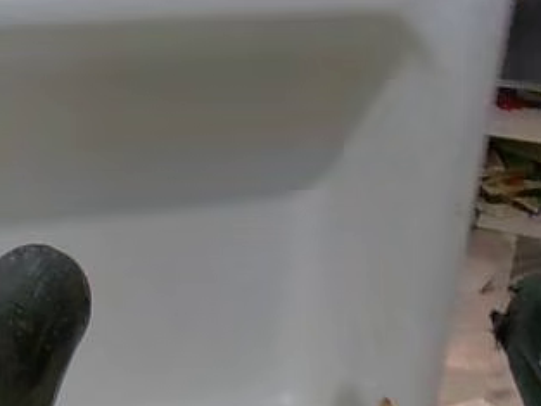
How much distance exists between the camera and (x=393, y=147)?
21.5 centimetres

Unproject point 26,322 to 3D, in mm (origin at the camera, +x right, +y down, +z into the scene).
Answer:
(-30, 15, 83)

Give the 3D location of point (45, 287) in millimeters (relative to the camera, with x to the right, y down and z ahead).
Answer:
(-30, 11, 90)

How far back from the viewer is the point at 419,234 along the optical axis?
8.42 inches

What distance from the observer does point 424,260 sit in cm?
21.4

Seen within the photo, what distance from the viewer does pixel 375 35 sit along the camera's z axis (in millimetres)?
199

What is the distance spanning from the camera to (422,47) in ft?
0.635

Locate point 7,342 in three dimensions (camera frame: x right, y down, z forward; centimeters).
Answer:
(-3.0, 1.6, 7.6)

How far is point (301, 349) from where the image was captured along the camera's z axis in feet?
0.950

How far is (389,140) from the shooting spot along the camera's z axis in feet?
0.711

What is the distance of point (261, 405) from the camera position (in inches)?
11.75

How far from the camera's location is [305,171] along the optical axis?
0.254m
